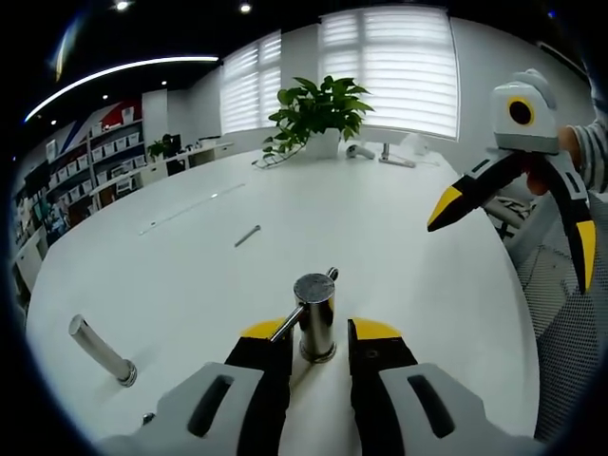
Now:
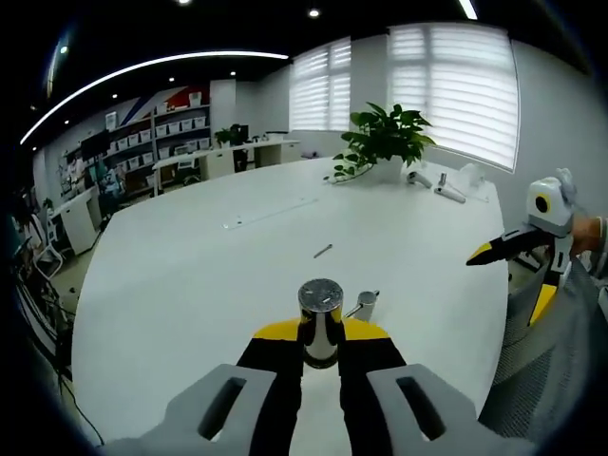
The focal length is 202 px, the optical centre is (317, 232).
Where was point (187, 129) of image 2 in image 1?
[122, 148]
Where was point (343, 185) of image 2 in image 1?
[274, 168]
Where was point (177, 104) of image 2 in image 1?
[111, 123]
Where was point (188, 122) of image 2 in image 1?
[122, 140]
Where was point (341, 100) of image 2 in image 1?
[272, 95]
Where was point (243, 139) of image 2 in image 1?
[176, 149]
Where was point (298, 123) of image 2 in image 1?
[230, 125]
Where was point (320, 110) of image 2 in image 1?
[252, 108]
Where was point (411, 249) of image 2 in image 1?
[367, 215]
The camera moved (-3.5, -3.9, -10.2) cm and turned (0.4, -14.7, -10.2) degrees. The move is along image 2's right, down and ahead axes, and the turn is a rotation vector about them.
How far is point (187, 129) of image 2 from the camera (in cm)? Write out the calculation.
Same point in image 1: (122, 148)
Lens distortion: too large to triangulate
Estimated depth ≈ 358.5 cm
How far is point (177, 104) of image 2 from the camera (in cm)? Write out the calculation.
Same point in image 1: (111, 123)
Lens distortion: too large to triangulate
Estimated depth ≈ 325.7 cm
